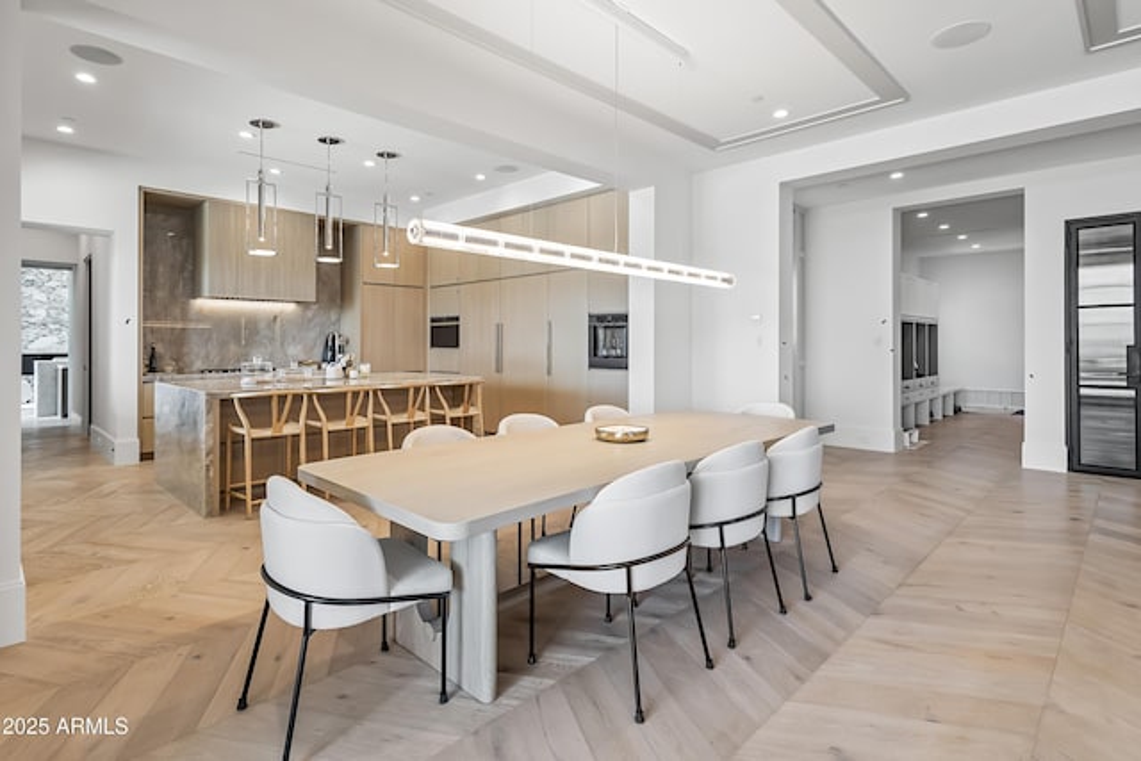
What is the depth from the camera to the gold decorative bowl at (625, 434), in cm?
317.8
